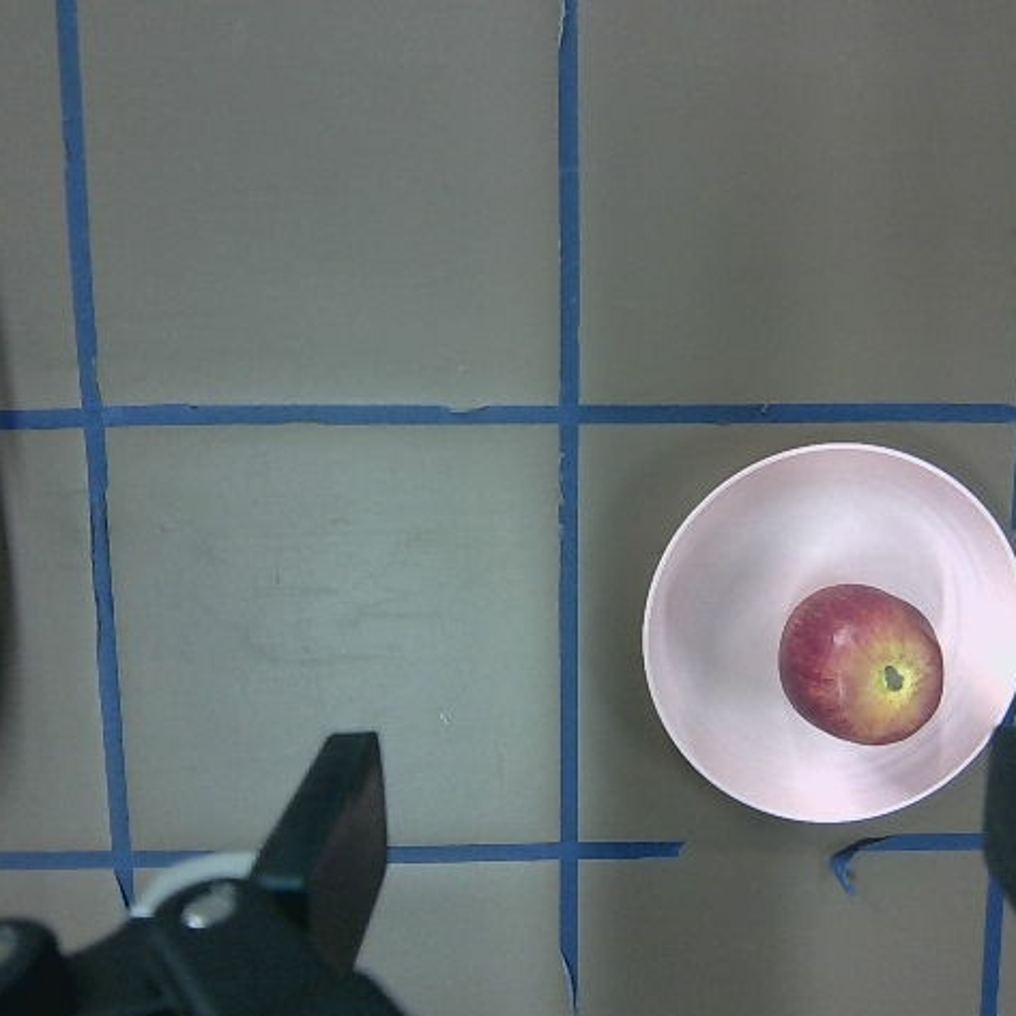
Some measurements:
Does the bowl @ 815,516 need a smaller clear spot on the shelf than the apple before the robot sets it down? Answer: no
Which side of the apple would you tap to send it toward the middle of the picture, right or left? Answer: right
